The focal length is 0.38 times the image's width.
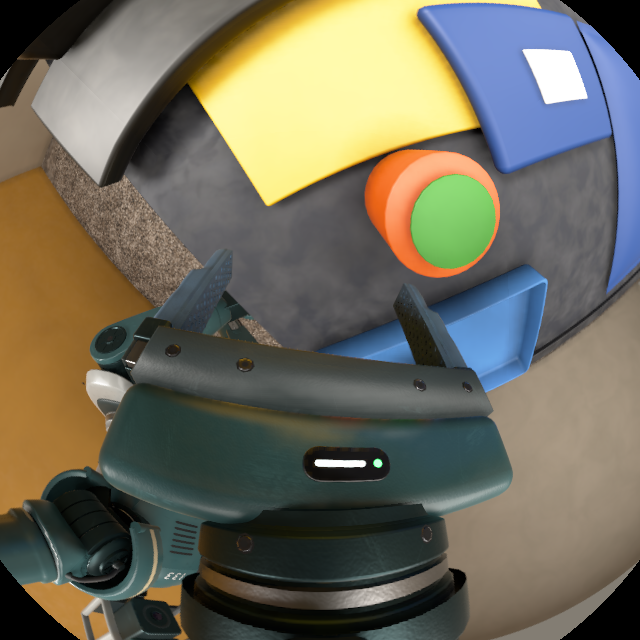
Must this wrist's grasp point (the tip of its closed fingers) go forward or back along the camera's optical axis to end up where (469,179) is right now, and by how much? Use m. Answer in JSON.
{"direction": "back", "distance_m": 0.039}

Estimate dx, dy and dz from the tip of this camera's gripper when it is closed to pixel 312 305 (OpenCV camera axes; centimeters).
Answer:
(-0.8, 0.9, 13.4)

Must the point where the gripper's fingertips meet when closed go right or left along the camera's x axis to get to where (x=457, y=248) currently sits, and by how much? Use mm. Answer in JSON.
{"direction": "right", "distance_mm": 94}

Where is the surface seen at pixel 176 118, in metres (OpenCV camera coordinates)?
(-0.136, -0.191, 0.142)

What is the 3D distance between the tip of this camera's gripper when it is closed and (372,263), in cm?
12.0

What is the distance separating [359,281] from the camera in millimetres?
265

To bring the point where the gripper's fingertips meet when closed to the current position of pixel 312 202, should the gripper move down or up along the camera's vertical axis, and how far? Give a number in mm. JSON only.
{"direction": "up", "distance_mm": 84}

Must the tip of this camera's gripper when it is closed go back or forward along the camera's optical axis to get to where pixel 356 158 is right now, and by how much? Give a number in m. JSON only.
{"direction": "forward", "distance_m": 0.020}

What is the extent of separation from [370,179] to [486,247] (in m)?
0.110

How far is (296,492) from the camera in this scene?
37 mm

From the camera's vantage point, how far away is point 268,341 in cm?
135.2

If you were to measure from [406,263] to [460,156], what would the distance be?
8.7 cm

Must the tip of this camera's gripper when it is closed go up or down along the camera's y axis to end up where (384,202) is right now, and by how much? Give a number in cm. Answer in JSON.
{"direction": "up", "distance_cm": 5.0}

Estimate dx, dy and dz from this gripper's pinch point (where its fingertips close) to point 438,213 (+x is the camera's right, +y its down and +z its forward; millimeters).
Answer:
(74, -39, -24)

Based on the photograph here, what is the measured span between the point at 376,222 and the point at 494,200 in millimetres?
95

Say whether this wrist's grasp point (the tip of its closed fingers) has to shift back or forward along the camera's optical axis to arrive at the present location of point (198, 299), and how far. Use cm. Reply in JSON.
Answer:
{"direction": "back", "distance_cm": 5.6}

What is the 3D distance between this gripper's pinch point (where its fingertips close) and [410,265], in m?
0.069

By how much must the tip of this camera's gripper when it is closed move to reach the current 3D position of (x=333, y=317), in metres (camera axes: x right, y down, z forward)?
(0.017, 0.023, 0.146)

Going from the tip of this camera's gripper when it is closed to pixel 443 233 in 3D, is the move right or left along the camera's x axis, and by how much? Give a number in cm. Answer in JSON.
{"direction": "right", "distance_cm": 8.0}

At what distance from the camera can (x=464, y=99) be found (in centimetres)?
12.2
